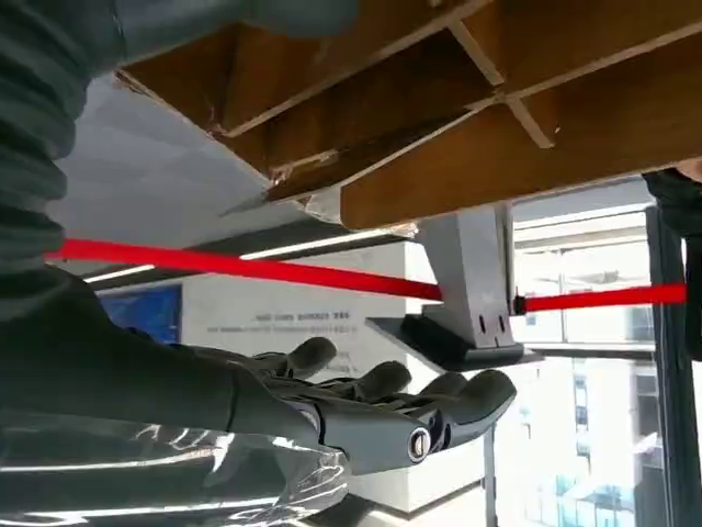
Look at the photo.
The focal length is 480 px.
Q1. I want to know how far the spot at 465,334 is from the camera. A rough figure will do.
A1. Around 1.21m

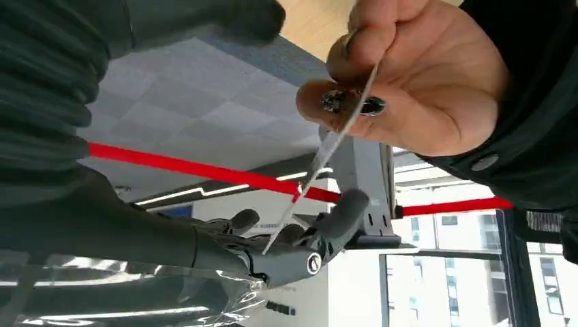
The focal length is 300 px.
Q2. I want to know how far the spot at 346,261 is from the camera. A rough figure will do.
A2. Around 3.22m

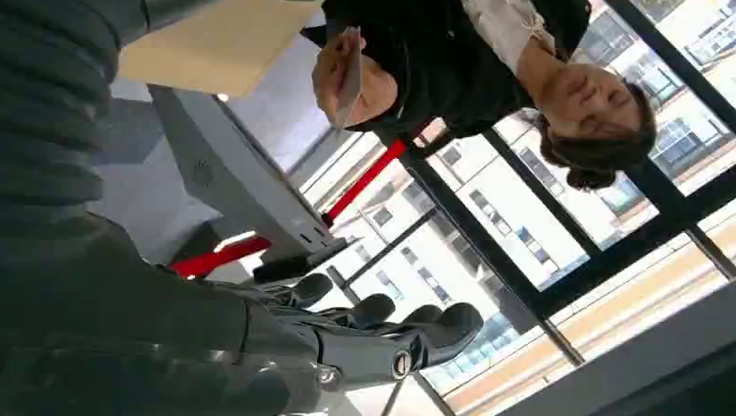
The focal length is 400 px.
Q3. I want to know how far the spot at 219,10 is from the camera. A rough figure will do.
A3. Around 0.54m

